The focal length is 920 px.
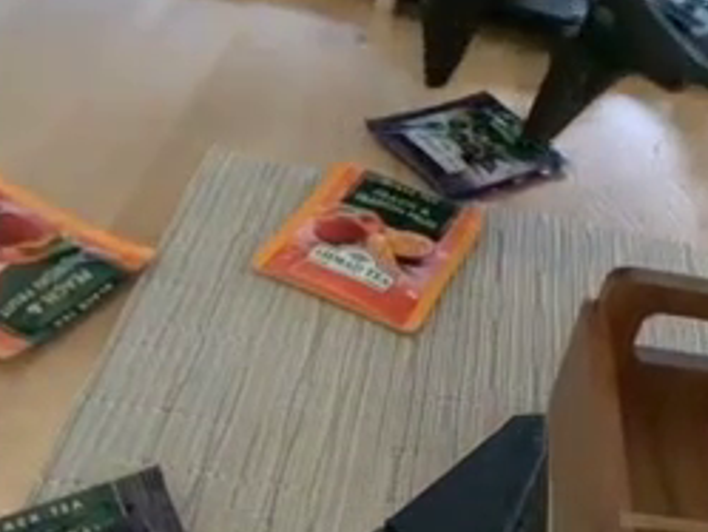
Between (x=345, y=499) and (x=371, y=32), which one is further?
(x=371, y=32)

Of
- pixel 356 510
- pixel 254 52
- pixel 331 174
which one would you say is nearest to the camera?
pixel 356 510

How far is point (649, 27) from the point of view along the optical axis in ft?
1.034

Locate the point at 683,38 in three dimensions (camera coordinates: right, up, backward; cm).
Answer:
(11.9, 8.3, -31.9)

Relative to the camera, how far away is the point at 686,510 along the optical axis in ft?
0.922

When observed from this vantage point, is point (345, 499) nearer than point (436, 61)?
Yes

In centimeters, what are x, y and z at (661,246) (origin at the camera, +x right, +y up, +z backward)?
(13.8, 0.9, -39.8)

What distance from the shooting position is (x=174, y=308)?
33.2cm

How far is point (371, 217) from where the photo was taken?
378 millimetres

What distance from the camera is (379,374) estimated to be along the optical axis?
318 mm

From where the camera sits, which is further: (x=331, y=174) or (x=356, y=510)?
(x=331, y=174)

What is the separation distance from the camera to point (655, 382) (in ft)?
0.965

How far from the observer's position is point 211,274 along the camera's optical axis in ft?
1.139

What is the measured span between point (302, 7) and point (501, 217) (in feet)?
0.633

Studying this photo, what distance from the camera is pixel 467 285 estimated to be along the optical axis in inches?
14.18

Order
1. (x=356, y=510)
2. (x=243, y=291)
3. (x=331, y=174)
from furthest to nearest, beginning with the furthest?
(x=331, y=174), (x=243, y=291), (x=356, y=510)

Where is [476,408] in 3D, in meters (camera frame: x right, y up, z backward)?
(0.042, -0.048, -0.310)

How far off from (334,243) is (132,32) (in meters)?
0.177

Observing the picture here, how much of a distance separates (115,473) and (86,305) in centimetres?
7.0

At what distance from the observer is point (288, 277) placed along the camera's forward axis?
347mm

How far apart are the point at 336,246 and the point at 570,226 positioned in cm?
10.9

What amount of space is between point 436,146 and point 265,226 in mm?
98

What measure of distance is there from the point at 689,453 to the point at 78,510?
188 millimetres
